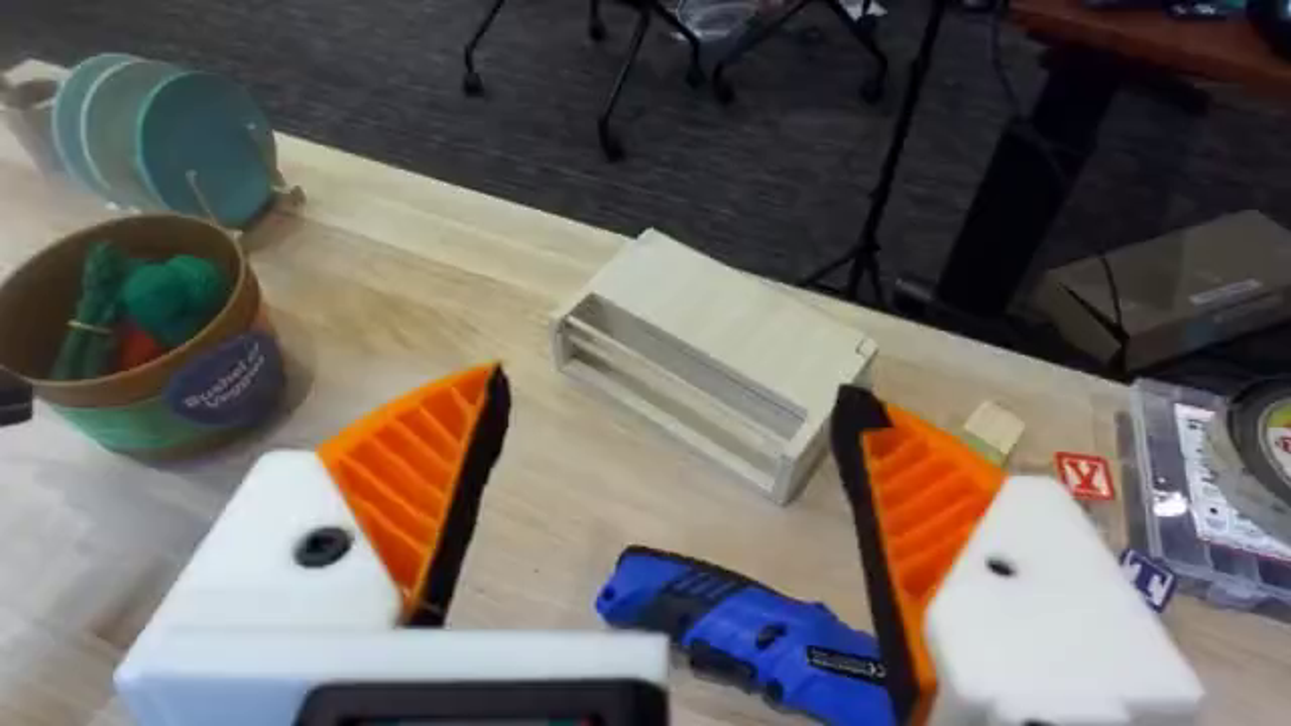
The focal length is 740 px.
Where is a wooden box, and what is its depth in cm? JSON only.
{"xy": [705, 374], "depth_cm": 46.8}
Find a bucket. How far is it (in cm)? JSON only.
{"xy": [140, 345], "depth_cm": 45.5}
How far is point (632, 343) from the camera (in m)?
0.496
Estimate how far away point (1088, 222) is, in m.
1.982
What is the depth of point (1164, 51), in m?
1.038
